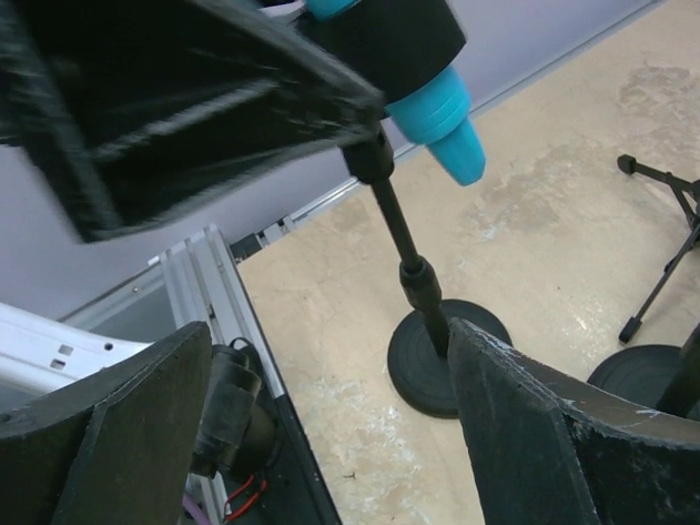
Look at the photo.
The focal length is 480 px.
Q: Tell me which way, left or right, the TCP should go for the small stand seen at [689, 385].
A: Right.
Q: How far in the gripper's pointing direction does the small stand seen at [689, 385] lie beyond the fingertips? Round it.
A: 6 centimeters.
